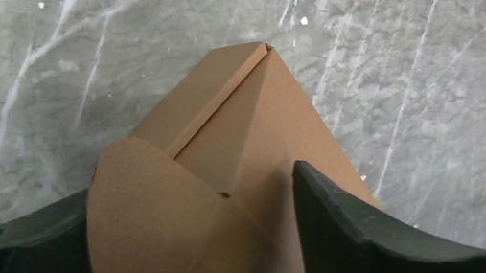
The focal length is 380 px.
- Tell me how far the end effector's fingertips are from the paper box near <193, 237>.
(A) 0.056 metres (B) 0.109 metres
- A
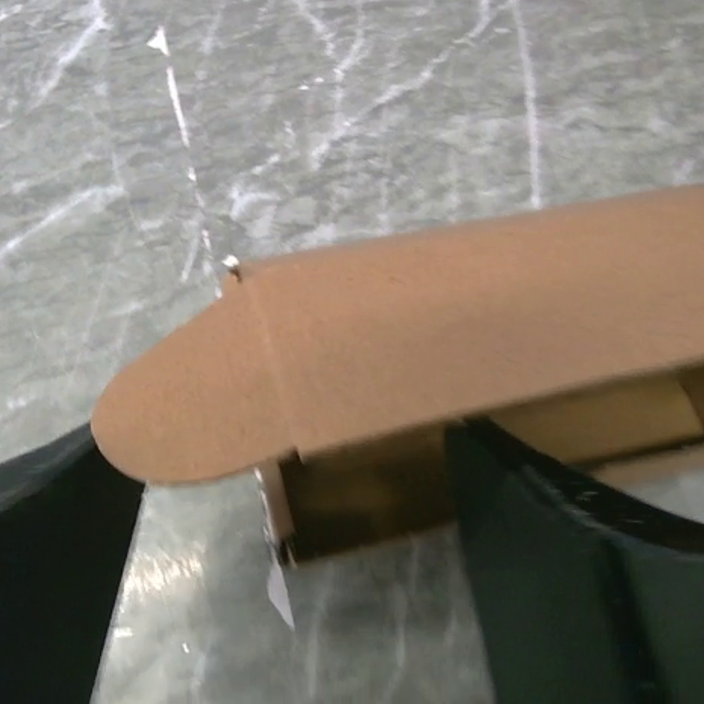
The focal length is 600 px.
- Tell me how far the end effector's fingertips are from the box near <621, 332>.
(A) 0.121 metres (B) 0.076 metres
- B
